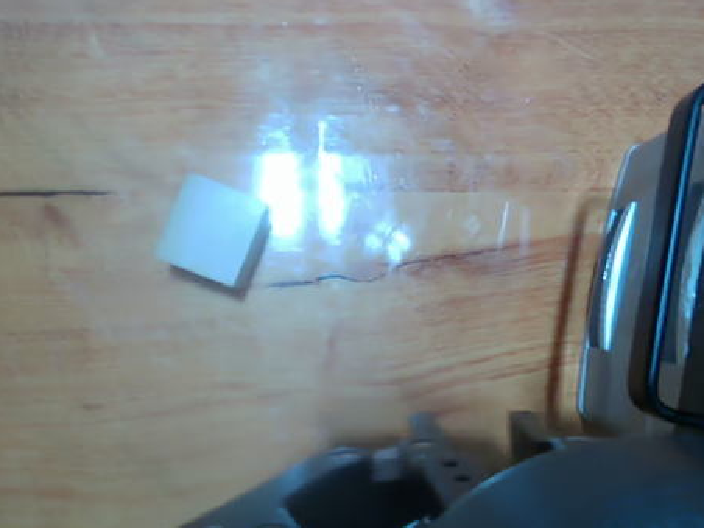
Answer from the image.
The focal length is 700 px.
How far from the camera would you say the spot at x=161, y=63 is, in inches? No need to be exact. Tell me briefly. -> Estimated at 17 inches.
Where along the depth axis is the spot at x=510, y=278, counting from the camera, in inches? No need to be exact. Answer in a sentence. -> It's 17 inches away.
Can you tell if the spot at x=59, y=295 is more than 25 inches away from the camera? True or false? -> false
Looking at this photo, what's the depth of the spot at x=505, y=45, in inches? No need to be exact. Answer in a sentence. -> I'd estimate 17 inches.
Can you measure the spot at x=75, y=72 to the spot at x=59, y=295, in inches? No need to be exact. Tell me briefly. -> About 5 inches apart.
distance from camera to the spot at x=75, y=72, in inches? No need to be exact. Answer in a sentence. -> I'd estimate 17 inches.
